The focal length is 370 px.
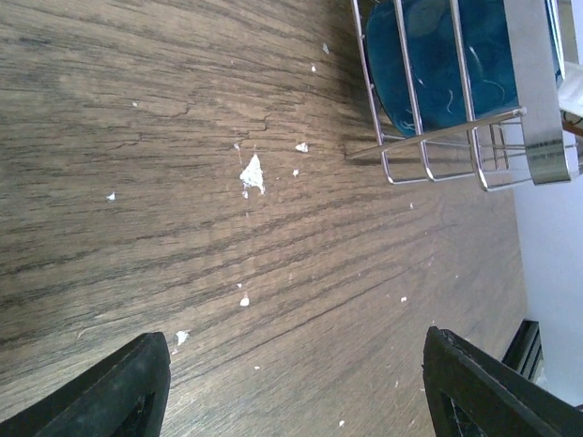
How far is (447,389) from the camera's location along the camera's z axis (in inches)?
3.16

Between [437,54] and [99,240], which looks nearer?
[99,240]

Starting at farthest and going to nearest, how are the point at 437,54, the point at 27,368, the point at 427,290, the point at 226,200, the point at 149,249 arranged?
the point at 427,290 → the point at 437,54 → the point at 226,200 → the point at 149,249 → the point at 27,368

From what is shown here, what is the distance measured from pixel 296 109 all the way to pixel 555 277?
2.220ft

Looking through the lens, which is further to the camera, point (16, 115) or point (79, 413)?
point (16, 115)

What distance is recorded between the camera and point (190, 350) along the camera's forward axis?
0.460 ft

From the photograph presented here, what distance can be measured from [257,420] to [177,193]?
105mm

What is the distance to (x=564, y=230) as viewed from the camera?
63.8cm

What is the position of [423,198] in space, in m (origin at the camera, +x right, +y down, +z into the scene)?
(0.119, -0.018, 0.330)

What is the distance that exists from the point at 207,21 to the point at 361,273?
0.167 meters

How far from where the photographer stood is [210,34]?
163 millimetres

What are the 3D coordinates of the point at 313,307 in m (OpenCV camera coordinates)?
(0.012, 0.048, 0.198)

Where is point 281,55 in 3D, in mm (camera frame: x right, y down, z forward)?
(-6, -88, 199)

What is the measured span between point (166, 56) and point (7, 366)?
0.385ft

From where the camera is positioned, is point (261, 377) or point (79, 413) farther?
point (261, 377)

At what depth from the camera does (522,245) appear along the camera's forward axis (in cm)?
68.2

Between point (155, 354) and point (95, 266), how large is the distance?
47 mm

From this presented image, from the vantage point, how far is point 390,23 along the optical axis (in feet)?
0.675

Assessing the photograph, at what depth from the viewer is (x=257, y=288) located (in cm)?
16.9

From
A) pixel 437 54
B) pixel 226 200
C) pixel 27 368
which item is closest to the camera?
pixel 27 368

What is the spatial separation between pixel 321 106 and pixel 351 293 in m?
0.116

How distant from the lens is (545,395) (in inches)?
2.35

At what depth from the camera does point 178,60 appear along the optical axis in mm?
149
